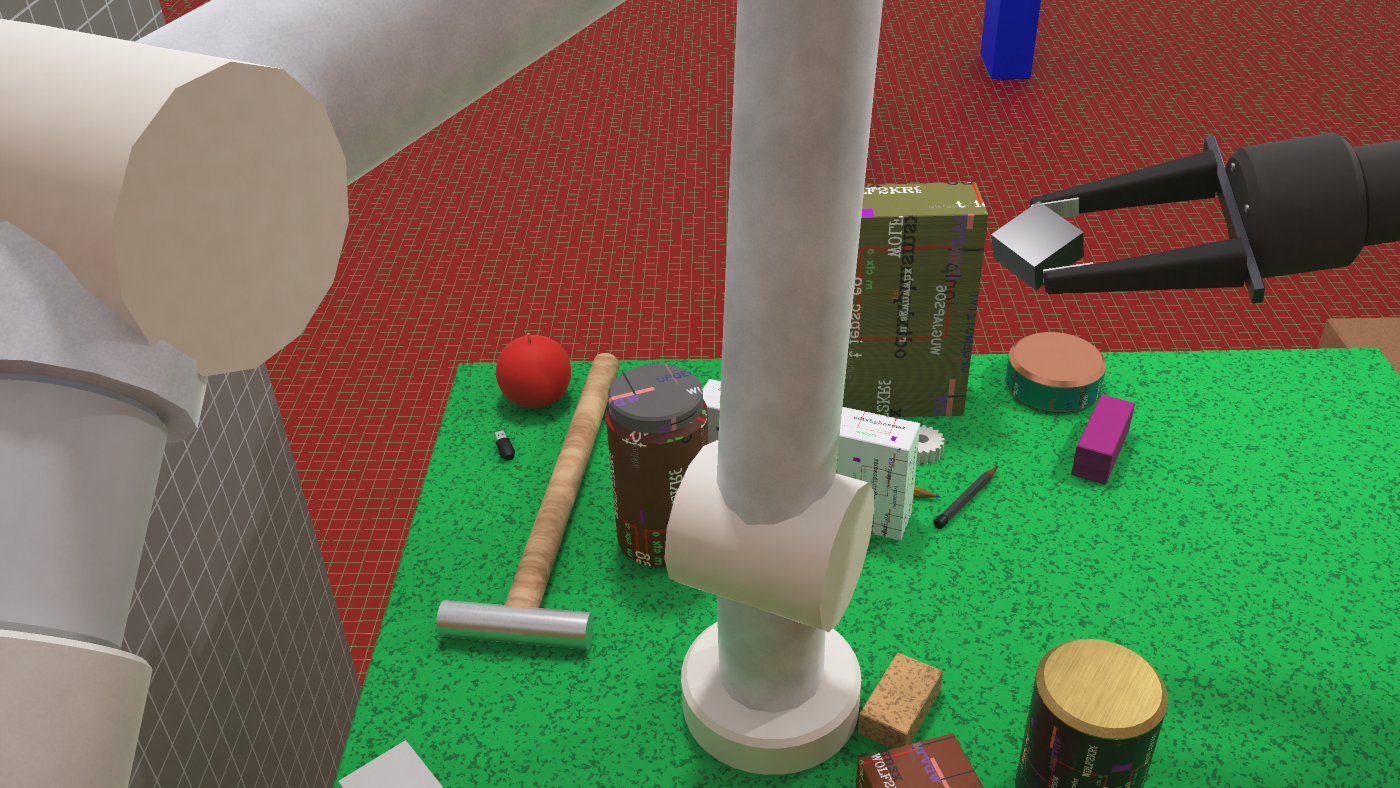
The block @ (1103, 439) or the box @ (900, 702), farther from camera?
Of the two, the block @ (1103, 439) and the box @ (900, 702), the farther is the block.
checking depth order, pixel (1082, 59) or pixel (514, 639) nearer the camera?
The nearer to the camera, of pixel (1082, 59) and pixel (514, 639), is pixel (514, 639).
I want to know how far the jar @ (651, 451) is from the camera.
The depth of the jar @ (651, 451) is 0.884 m.
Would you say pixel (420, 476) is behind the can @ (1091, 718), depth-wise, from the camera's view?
Yes
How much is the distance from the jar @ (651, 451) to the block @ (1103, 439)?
Measured point to point, the jar @ (651, 451) and the block @ (1103, 439) are 0.390 m apart.
